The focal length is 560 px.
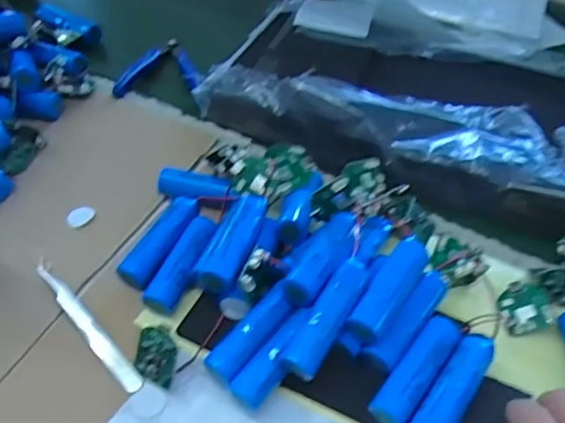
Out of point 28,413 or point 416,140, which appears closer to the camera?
point 28,413

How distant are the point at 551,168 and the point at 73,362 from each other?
0.372 m

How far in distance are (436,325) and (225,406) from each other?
13.6cm

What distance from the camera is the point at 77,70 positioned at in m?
0.532

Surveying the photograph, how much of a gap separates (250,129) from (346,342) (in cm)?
23.1

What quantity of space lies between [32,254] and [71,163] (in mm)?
101

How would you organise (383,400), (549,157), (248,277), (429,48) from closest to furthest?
(383,400) < (248,277) < (549,157) < (429,48)

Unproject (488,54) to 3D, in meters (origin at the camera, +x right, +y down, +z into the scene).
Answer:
(0.203, -0.155, 0.540)

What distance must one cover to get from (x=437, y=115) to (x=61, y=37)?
1.231 feet

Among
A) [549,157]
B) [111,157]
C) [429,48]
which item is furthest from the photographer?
[429,48]

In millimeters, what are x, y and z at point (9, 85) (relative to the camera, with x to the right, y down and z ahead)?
(-229, -106, 476)

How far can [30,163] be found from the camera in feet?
1.521

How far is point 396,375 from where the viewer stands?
31.3 cm

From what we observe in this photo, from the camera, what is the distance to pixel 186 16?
1025 millimetres

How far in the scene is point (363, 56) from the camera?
0.516 metres

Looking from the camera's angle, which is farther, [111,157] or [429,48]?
[429,48]

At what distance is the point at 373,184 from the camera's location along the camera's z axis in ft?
1.437

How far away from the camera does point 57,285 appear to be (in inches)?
14.62

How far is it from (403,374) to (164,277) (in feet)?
0.537

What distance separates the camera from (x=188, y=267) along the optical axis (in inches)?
14.51

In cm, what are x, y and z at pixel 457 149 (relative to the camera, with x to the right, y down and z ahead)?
(13.8, -4.9, 43.4)

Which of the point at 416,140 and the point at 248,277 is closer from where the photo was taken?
the point at 248,277

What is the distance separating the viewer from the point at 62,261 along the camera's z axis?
0.399 metres
